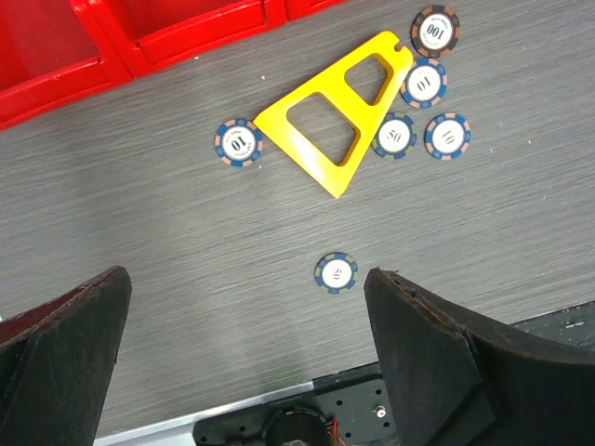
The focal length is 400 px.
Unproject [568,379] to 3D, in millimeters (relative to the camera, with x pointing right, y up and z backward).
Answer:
(37, -22, -58)

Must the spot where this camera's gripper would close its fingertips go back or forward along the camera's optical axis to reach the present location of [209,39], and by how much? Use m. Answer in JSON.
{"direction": "forward", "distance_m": 0.136}

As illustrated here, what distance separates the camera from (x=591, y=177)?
38.8 cm

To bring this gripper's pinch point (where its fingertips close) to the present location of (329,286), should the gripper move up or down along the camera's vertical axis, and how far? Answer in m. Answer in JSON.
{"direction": "down", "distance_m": 0.041}

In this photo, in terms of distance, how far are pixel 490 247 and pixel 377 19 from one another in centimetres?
22.9

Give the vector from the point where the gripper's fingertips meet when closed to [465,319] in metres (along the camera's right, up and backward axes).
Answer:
(0.055, -0.003, 0.053)

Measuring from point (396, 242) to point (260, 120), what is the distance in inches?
6.58

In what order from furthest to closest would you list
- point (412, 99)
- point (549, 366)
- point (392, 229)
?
point (392, 229)
point (412, 99)
point (549, 366)

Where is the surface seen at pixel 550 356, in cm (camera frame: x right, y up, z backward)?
(3.9, -2.0, -6.5)

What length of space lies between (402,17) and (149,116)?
222 mm

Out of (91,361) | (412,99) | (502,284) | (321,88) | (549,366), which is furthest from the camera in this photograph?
(502,284)

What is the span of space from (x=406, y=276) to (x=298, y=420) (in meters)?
0.17

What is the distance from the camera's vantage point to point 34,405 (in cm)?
7.7

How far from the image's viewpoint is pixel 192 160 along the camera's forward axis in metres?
0.34

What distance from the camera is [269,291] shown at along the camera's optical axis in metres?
0.38

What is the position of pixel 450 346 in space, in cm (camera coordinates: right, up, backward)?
(3.3, -2.7, -8.9)

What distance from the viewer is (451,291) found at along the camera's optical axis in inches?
15.69

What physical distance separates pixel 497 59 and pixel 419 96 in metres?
0.07

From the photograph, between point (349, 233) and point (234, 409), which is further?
point (234, 409)

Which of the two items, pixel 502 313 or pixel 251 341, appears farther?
pixel 502 313

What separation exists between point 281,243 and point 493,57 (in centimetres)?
23.9

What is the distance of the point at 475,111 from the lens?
360mm

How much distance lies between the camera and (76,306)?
9.7 centimetres

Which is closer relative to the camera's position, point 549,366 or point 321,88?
point 549,366

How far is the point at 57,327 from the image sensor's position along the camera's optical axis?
86 mm

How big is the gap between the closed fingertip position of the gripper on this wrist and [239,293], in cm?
23.1

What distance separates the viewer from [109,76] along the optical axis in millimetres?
279
